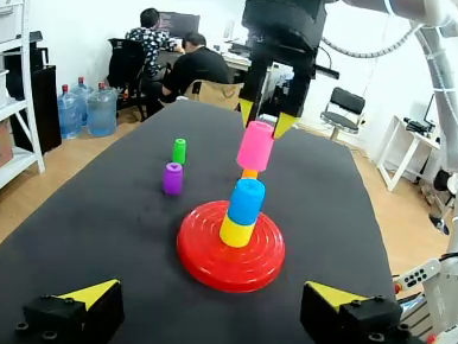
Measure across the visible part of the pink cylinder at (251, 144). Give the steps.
Actual span: about 3.8 cm
Opposite edges: (240, 142), (270, 149)
Span in the image = sqrt((270 - 240)^2 + (149 - 142)^2) = 31 px
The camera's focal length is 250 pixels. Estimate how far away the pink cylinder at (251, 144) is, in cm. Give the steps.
Depth = focal length * actual span / span in the image = 250 * 3.8 / 31 = 30.6 cm
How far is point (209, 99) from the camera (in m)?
1.508
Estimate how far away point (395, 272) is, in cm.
119.3
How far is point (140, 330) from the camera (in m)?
0.260
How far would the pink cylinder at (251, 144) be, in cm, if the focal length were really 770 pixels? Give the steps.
Depth = focal length * actual span / span in the image = 770 * 3.8 / 31 = 94.4 cm
